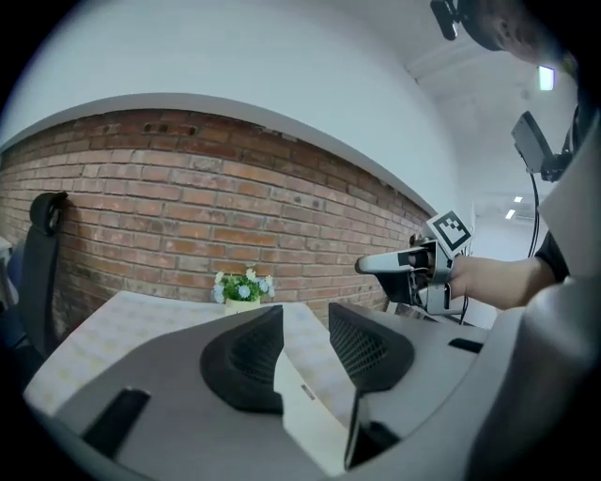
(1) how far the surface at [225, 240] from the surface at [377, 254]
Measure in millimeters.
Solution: about 827 mm
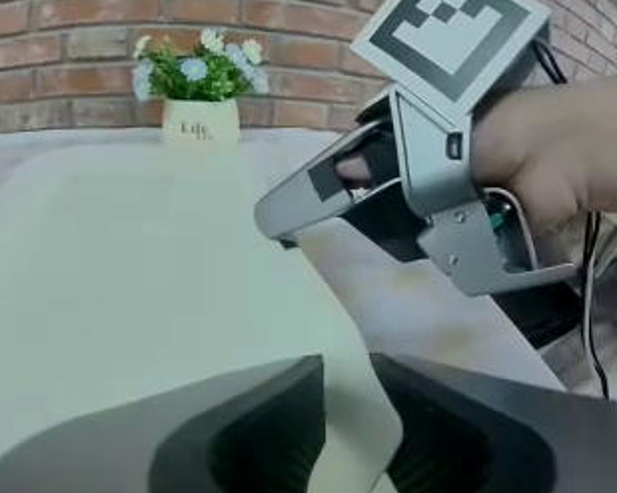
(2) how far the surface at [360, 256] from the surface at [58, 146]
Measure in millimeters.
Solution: about 524 mm
